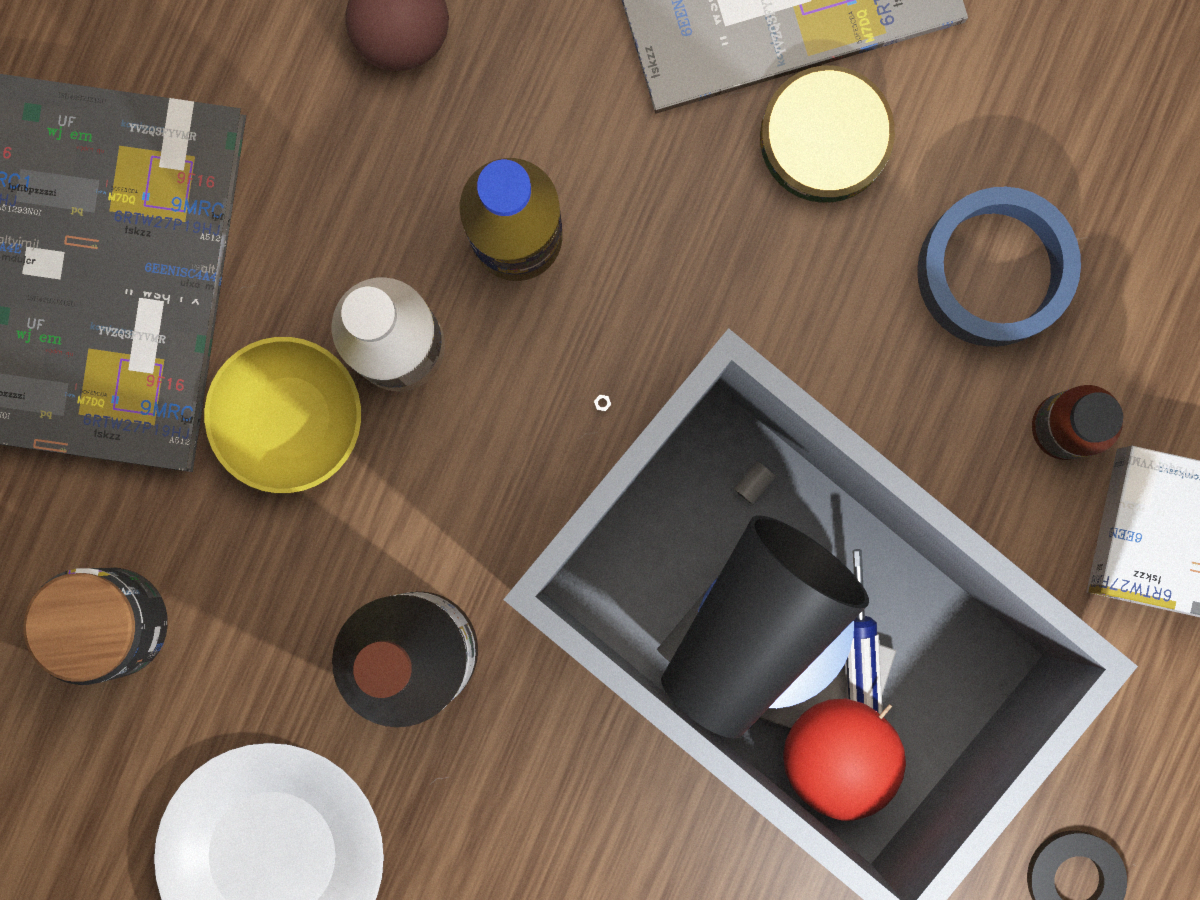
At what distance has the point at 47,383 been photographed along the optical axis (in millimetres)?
1704

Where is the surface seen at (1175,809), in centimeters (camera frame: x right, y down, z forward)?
(37.2, 23.2, 172.1)

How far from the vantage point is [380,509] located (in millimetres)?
1728

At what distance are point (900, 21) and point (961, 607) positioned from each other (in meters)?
0.38

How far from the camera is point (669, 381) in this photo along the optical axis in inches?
68.18

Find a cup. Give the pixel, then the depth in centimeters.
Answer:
(761,626), 151.2 centimeters

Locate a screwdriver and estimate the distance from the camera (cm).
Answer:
(864, 655), 166.9 cm

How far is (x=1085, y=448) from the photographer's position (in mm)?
1640

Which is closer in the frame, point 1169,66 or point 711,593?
point 711,593

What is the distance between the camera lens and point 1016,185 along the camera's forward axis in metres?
1.74

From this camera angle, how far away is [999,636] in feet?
5.65

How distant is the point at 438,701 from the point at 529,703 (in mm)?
203

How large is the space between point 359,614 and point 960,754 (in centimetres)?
42.8

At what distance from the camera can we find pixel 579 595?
1723 mm

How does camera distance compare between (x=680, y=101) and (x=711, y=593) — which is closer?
(x=711, y=593)

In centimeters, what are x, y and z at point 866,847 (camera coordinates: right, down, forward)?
(17.2, 25.6, 171.7)

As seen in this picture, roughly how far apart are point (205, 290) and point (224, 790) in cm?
32.1

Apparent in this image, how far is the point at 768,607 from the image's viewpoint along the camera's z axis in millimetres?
1507
